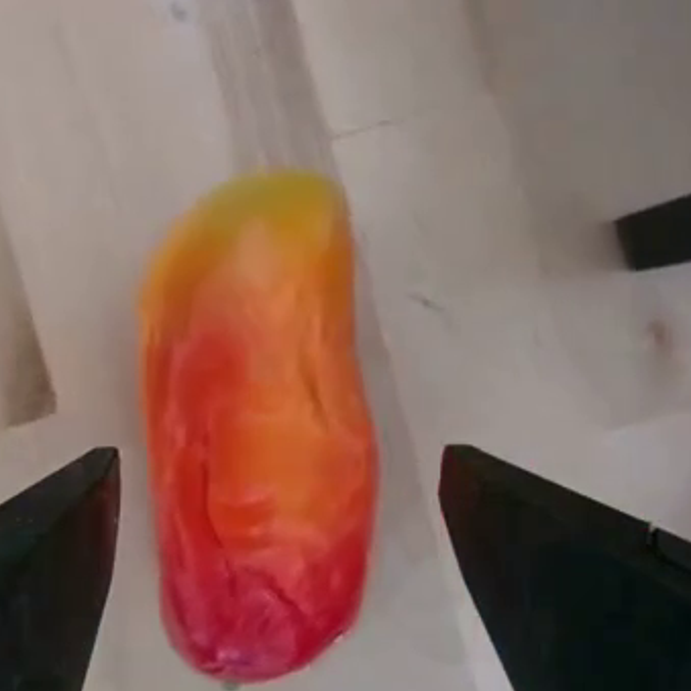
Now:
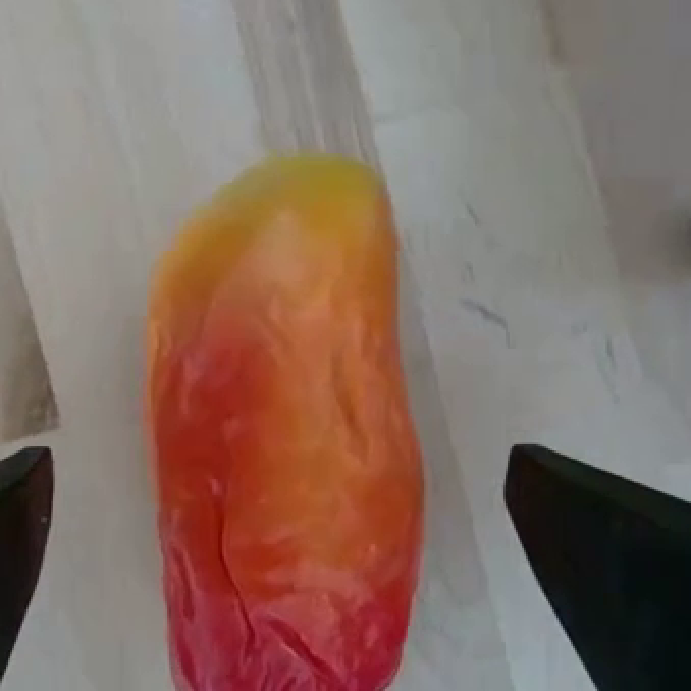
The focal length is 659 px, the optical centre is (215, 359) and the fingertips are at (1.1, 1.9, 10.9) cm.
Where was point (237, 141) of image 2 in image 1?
[212, 156]
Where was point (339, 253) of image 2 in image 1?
[303, 256]
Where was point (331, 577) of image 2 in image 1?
[299, 531]
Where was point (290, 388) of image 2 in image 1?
[262, 373]
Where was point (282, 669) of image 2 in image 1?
[260, 609]
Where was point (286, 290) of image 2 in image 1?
[258, 288]
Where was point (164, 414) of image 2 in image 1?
[155, 397]
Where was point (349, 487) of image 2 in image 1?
[314, 454]
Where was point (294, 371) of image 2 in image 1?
[266, 359]
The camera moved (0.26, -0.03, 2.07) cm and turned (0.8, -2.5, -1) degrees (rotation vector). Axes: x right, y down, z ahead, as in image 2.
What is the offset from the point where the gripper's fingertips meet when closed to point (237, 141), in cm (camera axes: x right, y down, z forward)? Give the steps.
Match in image 1: (212, 156)
Lens distortion: small
With the camera's turn undone = (212, 156) rotated by (-0.8, 2.5, 1) degrees = (244, 166)
Parallax in y = 166 - 141 = 25 px
Pixels from centre = 166 - 359 = -193 px
Depth = (focal length · move down - pixels from centre · move ahead) / parallax = (659 · (-0.03) - (-193) · 2.07) / 25 = (-19.77 - (-399.51)) / 25 = 379.74 / 25 = 15.2 cm
Right of the camera = (x - centre x) · depth / focal length = (237 - 215) · 15.2 / 659 = 0.5 cm
Down from the camera = (y - centre y) · depth / focal length = (141 - 359) · 15.2 / 659 = -5.0 cm
From the fingertips = (right, down, depth) - fingertips = (0.5, -5.0, 15.2) - (1.1, 1.9, 10.9) = (-0.6, -6.9, 4.3) cm
If I closed now, would that point be between the fingertips? no
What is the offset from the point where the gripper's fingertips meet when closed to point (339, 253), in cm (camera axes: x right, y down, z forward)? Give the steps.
Match in image 1: (303, 256)
Lens distortion: small
With the camera's turn undone = (303, 256) rotated by (-0.8, 2.5, 1) degrees = (334, 267)
Parallax in y = 267 - 253 = 14 px
Pixels from centre = 267 - 359 = -92 px
Depth = (focal length · move down - pixels from centre · move ahead) / parallax = (659 · (-0.03) - (-92) · 2.07) / 14 = (-19.77 - (-190.44)) / 14 = 170.67 / 14 = 12.2 cm
Right of the camera = (x - centre x) · depth / focal length = (339 - 215) · 12.2 / 659 = 2.3 cm
Down from the camera = (y - centre y) · depth / focal length = (253 - 359) · 12.2 / 659 = -2.0 cm
From the fingertips = (right, down, depth) - fingertips = (2.3, -2.0, 12.2) - (1.1, 1.9, 10.9) = (1.2, -3.9, 1.3) cm
If I closed now, would that point be between the fingertips? no
